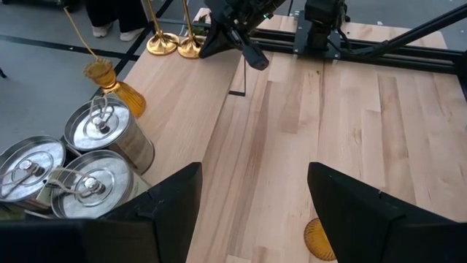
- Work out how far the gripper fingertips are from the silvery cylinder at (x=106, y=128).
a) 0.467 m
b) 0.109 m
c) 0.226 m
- c
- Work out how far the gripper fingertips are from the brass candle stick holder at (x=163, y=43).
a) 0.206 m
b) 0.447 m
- b
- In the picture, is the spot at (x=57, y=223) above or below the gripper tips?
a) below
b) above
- a
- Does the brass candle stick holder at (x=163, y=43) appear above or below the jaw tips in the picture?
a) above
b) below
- a
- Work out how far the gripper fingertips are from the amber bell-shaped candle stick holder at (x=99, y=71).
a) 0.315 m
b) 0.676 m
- a
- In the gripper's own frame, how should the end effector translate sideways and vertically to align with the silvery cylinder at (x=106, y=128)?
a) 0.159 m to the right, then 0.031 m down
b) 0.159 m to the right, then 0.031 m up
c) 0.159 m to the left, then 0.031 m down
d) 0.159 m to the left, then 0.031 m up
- c
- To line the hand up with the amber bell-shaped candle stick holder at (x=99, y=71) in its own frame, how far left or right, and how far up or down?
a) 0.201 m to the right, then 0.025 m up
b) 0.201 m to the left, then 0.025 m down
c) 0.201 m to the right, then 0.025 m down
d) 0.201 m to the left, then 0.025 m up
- d
